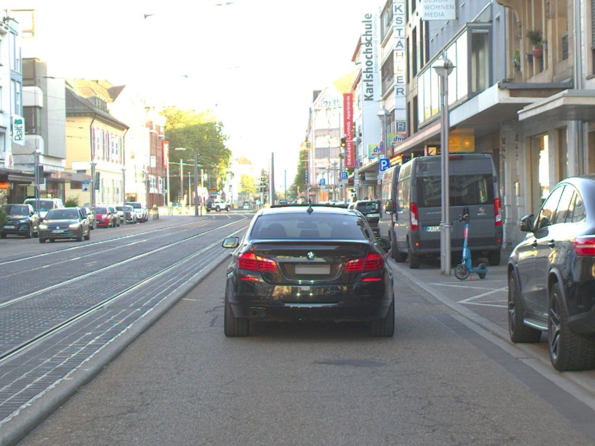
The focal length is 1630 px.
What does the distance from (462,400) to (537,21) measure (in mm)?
33032

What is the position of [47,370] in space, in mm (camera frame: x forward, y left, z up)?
(14405, 2210, -1293)

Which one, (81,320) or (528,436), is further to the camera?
(81,320)

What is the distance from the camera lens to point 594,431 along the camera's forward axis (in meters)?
11.1

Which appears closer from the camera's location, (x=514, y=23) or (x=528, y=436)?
(x=528, y=436)

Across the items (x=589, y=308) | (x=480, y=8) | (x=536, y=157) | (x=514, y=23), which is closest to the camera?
(x=589, y=308)

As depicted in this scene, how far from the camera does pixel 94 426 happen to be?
36.9 ft

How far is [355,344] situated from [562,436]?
707cm

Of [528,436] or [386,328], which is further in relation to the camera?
[386,328]

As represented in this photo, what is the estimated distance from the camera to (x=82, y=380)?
44.2ft

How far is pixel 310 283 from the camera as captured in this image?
16735 millimetres

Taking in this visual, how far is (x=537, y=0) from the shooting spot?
44.6 meters

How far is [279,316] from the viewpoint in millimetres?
16821

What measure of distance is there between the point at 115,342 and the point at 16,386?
3905mm

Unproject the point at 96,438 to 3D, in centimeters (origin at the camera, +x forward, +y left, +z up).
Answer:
(1073, 133, -141)

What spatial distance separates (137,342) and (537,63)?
1150 inches

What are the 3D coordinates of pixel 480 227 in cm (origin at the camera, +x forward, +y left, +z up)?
(3043, -343, -7)

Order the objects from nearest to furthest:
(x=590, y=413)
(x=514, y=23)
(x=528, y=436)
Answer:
(x=528, y=436) < (x=590, y=413) < (x=514, y=23)

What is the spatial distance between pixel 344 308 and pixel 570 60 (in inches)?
943

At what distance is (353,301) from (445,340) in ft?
6.82

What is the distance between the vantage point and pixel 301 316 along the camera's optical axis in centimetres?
1687

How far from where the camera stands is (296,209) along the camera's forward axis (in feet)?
61.2

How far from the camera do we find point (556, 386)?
1363 cm
